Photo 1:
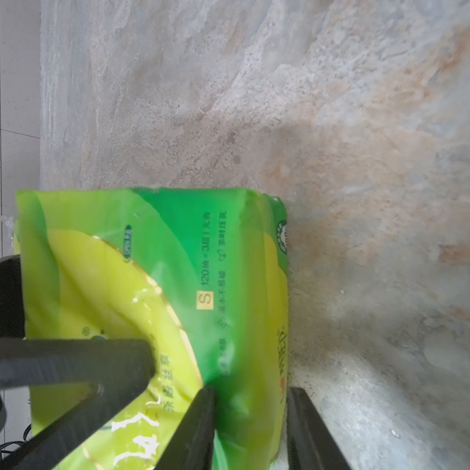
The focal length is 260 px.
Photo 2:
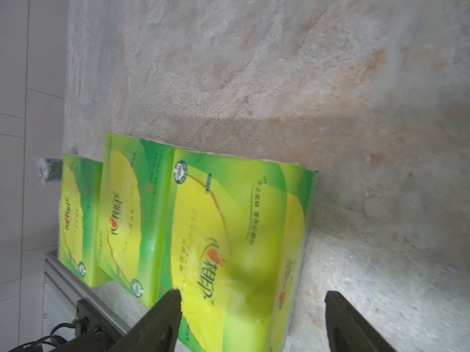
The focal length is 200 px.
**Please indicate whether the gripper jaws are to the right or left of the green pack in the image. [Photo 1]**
Right

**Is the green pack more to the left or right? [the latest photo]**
Left

